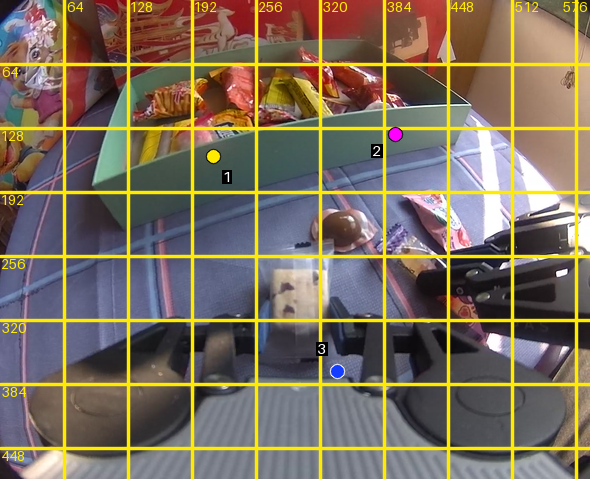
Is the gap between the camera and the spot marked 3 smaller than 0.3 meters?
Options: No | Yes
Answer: Yes
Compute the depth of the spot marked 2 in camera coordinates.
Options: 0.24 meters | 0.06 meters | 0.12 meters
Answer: 0.24 meters
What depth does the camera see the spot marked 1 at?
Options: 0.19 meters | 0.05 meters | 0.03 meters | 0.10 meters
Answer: 0.19 meters
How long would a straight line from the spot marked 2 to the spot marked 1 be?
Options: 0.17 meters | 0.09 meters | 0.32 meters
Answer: 0.17 meters
